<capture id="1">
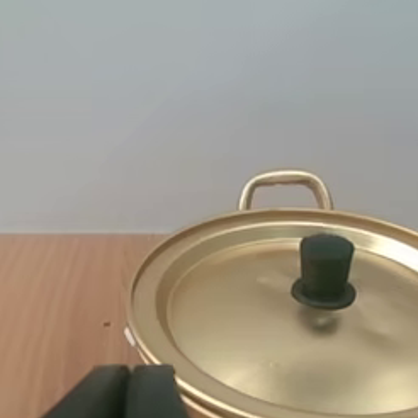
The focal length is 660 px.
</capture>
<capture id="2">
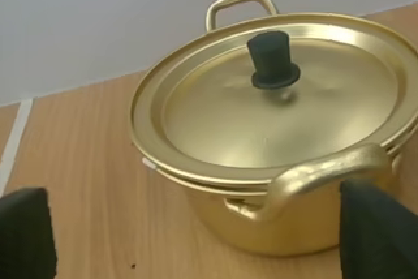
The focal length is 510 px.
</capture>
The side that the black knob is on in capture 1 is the right.
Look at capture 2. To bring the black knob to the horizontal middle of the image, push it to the left.
